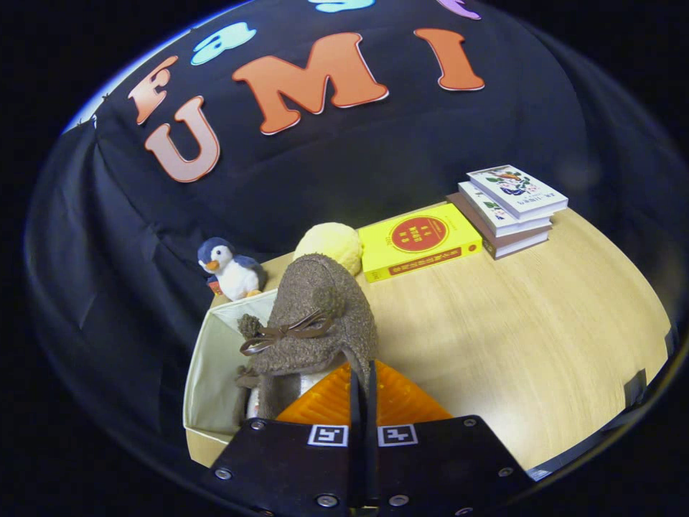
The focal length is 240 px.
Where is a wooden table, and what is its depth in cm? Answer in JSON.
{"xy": [530, 345], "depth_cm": 29.4}
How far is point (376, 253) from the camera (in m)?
0.53
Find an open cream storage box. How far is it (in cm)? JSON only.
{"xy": [211, 359], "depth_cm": 30.8}
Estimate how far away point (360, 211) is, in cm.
74.7
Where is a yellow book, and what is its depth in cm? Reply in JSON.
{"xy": [419, 240], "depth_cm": 52.1}
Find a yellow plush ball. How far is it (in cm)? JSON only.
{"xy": [329, 244], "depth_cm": 49.0}
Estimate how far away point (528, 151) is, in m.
0.58
